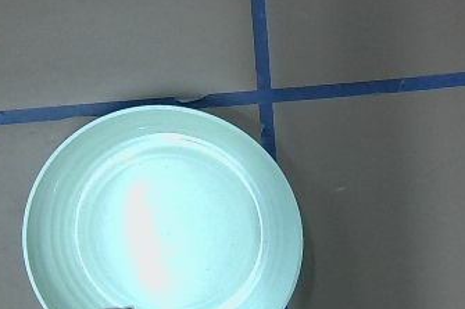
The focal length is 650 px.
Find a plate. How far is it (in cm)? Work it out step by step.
Location: (163, 214)
Edge pixels: (35, 183), (291, 290)
Apparent size = √((291 - 35)² + (290 - 183)²) = 277 px
Real size ≈ 19.8 cm
Depth = focal length × real size / apparent size = 650 × 19.8 / 277 = 46.5 cm
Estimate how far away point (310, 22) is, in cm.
46.0
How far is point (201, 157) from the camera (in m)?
0.469
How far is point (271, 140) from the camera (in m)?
0.475
